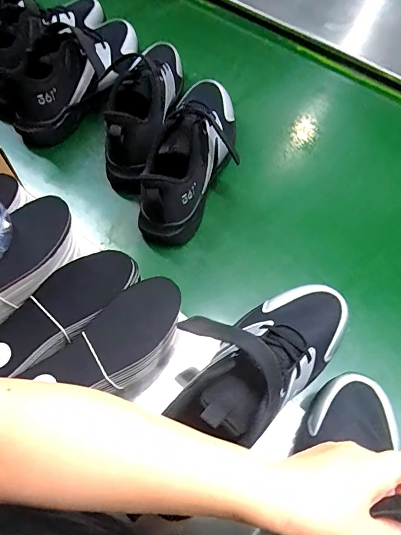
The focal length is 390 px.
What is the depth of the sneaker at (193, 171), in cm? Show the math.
Edge pixels: (230, 96), (142, 236)
Actual size across the line of sight ~ 23.7 cm
Size in pixels = sqrt((230 - 142)**2 + (236 - 96)**2) = 165 px
Depth = focal length * actual size / size in pixels = 390 * 23.7 / 165 = 56.0 cm
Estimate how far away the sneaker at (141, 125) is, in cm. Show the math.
Edge pixels: (172, 44), (112, 187)
Actual size across the line of sight ~ 23.4 cm
Size in pixels = sqrt((172 - 112)**2 + (187 - 44)**2) = 155 px
Depth = focal length * actual size / size in pixels = 390 * 23.4 / 155 = 58.9 cm
